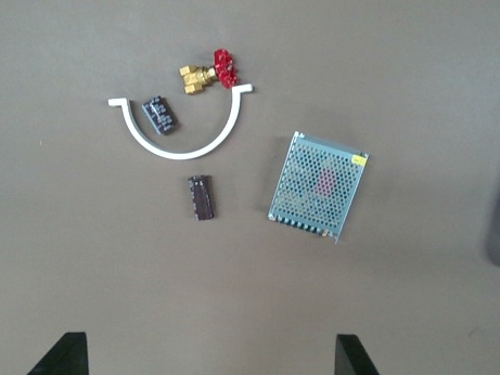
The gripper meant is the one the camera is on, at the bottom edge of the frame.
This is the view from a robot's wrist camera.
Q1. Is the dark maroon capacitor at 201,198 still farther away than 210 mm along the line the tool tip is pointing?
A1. Yes.

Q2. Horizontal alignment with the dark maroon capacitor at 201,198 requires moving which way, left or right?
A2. Left.

